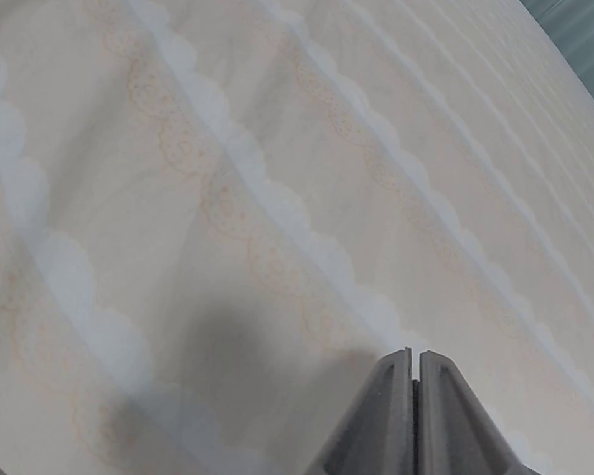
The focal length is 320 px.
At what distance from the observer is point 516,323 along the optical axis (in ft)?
0.530

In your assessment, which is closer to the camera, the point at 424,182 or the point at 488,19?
the point at 424,182

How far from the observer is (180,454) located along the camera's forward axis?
9.4 cm

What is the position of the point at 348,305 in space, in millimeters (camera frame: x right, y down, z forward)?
(20, 28, 130)

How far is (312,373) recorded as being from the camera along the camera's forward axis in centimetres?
11.7

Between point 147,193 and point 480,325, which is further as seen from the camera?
point 480,325

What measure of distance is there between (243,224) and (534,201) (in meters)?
0.234

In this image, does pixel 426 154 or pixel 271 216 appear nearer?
pixel 271 216

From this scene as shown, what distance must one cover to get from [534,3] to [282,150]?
1.440 meters

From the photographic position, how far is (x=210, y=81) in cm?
13.9

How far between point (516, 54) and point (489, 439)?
20.66 inches

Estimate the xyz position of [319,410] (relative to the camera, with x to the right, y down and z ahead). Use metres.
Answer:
(0.005, 0.062, 0.112)

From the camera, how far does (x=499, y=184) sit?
0.662ft

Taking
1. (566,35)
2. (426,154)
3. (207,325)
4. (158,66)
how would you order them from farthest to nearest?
(566,35) → (426,154) → (158,66) → (207,325)

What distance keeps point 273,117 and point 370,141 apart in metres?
0.054

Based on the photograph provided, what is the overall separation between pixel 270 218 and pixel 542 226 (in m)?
0.218

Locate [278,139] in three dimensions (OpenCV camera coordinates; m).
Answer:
(-0.009, -0.043, 0.144)

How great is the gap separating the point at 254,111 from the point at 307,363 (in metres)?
0.107

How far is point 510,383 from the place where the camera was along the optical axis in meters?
0.145

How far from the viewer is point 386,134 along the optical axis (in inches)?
6.77

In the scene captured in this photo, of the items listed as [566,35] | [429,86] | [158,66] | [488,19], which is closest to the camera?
[158,66]

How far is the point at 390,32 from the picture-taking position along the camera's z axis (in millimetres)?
215

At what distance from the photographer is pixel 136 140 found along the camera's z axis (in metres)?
0.119
